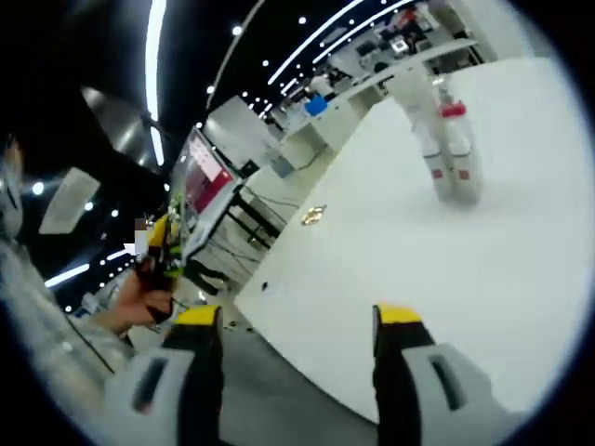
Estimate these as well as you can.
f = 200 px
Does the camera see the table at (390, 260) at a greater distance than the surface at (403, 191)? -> no
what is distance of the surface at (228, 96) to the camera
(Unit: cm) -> approximately 403.5 cm
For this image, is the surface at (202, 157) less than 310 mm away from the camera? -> no
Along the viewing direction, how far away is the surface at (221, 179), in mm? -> approximately 583 mm
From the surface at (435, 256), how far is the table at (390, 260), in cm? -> approximately 6.6 cm
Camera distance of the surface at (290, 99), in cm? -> approximately 487.6 cm
